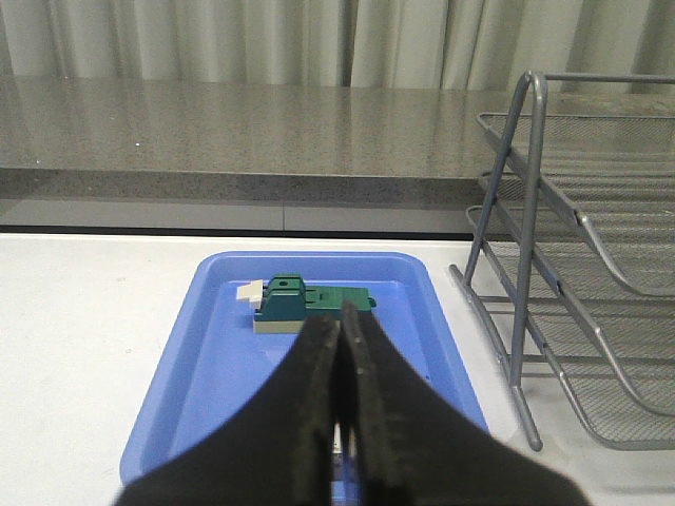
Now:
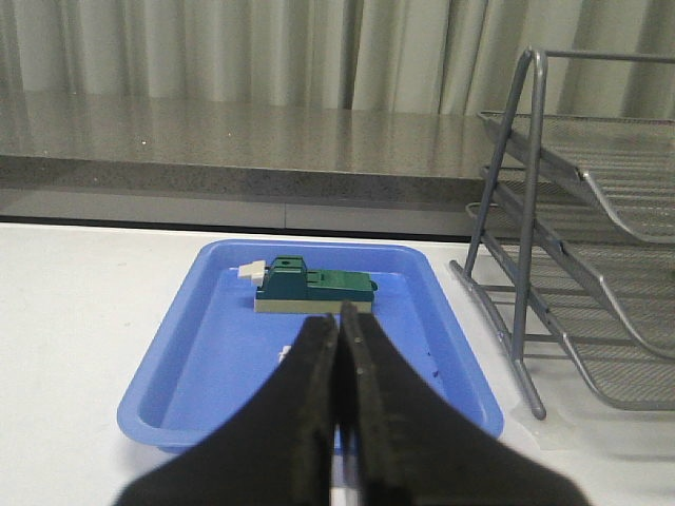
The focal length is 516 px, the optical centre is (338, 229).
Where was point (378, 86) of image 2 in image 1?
[376, 62]
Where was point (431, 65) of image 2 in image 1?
[432, 39]
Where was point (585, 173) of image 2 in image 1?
[584, 218]
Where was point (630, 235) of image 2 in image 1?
[628, 286]
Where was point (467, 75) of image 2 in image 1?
[469, 47]
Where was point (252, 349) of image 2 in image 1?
[252, 377]
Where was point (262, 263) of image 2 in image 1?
[259, 283]
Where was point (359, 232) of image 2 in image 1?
[358, 232]
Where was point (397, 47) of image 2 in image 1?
[395, 21]
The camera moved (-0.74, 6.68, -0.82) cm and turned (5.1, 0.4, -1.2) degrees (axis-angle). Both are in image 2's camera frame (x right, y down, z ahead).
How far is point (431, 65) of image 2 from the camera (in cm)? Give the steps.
In image 1: (432, 39)
Lens distortion: small
Without the rotation = (432, 39) rotated by (-5.1, -0.4, 1.2) degrees = (429, 92)
Disparity in y = 92 - 65 = 27 px
Pixels from centre = 92 - 229 = -137 px
Depth = (focal length × move down - pixels from centre × move ahead) / disparity = (516 × 6.68 - (-137) × (-0.82)) / 27 = (3446.88 - 112.34) / 27 = 3334.54 / 27 = 123.5 cm
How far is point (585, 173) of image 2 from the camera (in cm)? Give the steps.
In image 1: (584, 218)
Lens distortion: small
Without the rotation = (584, 218) rotated by (-5.1, -0.4, 1.2) degrees = (580, 269)
Disparity in y = 269 - 173 = 96 px
Pixels from centre = 269 - 229 = 40 px
Depth = (focal length × move down - pixels from centre × move ahead) / disparity = (516 × 6.68 - 40 × (-0.82)) / 96 = (3446.88 - (-32.8)) / 96 = 3479.68 / 96 = 36.2 cm
